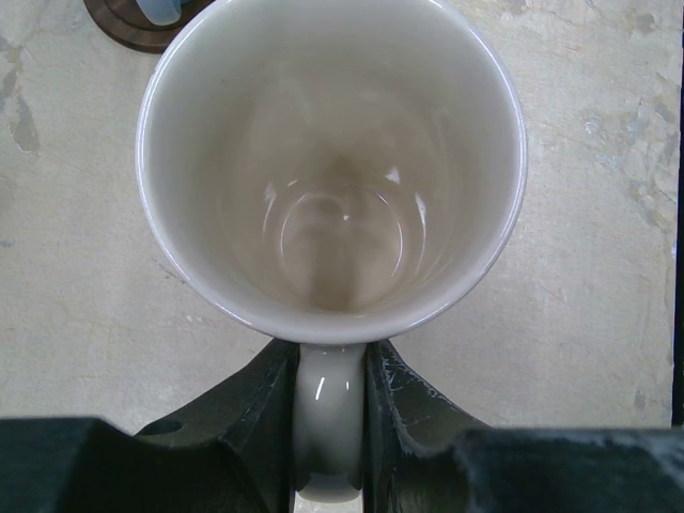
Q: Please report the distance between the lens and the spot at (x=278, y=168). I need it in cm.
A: Around 15.6 centimeters.
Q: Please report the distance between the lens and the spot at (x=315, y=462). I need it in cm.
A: Around 11.4 centimeters.
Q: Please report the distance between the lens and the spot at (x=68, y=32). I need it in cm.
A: Around 26.8 centimeters.
